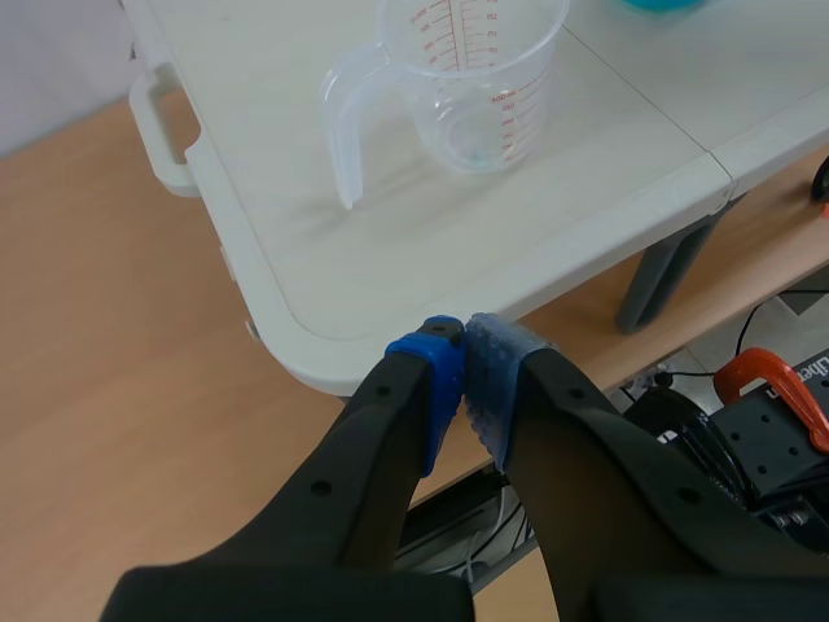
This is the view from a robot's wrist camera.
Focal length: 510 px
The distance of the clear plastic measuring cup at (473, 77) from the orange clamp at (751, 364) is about 365 mm.
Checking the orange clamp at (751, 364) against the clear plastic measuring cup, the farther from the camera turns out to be the orange clamp.
